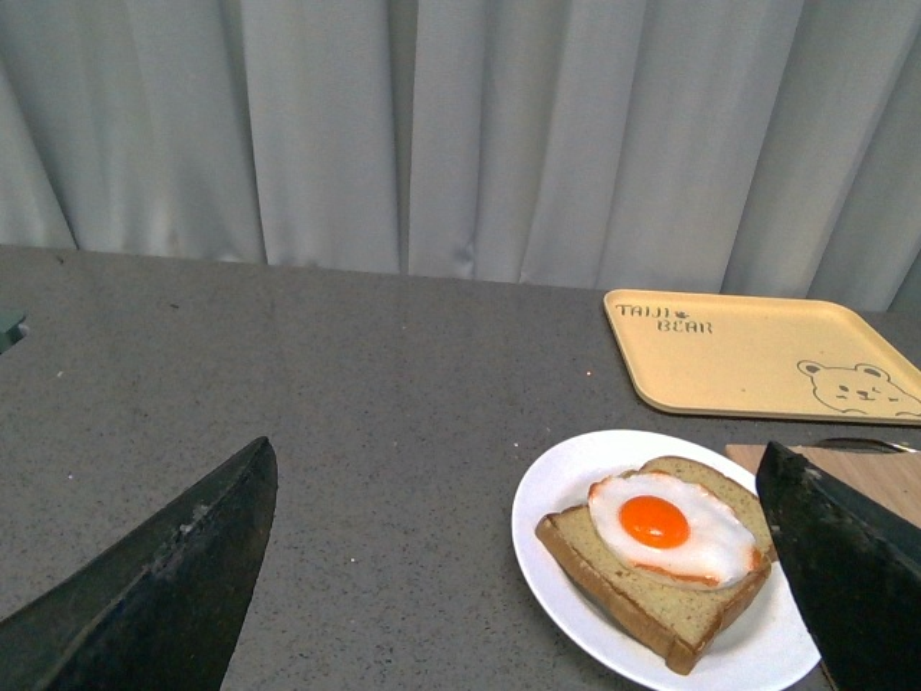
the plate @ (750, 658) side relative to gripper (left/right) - right
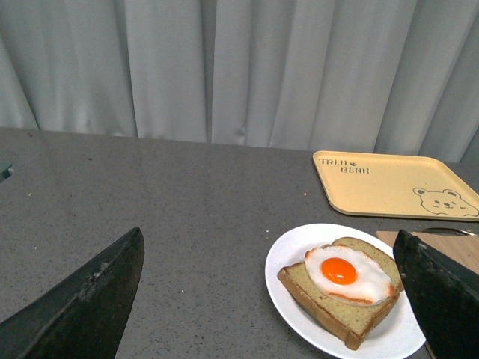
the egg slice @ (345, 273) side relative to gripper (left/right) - right
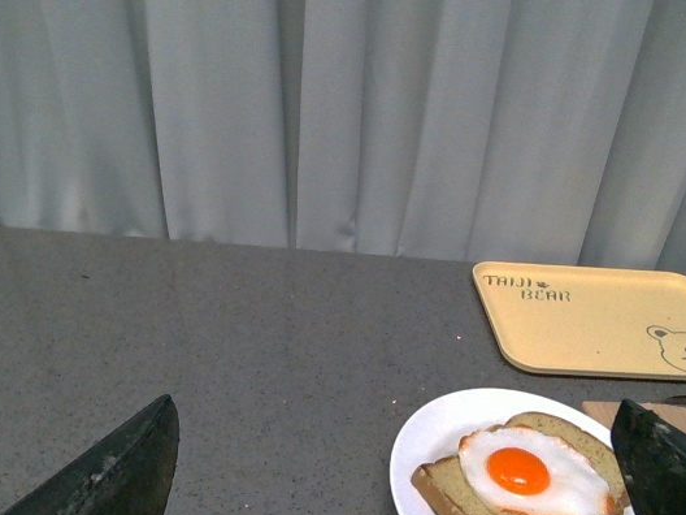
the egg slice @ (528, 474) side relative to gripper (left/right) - right
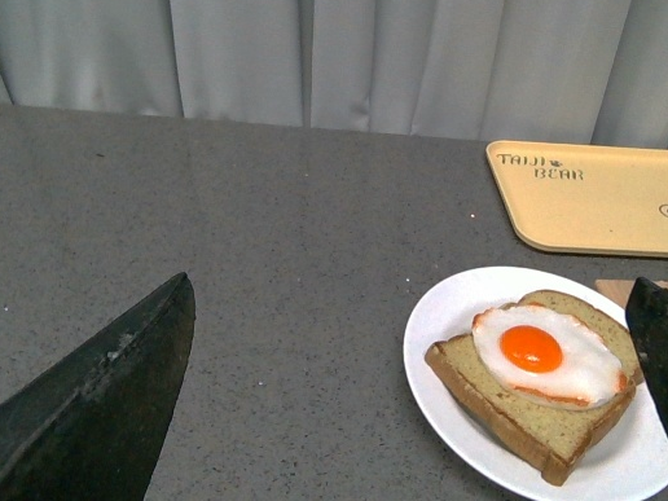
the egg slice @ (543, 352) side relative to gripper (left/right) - right
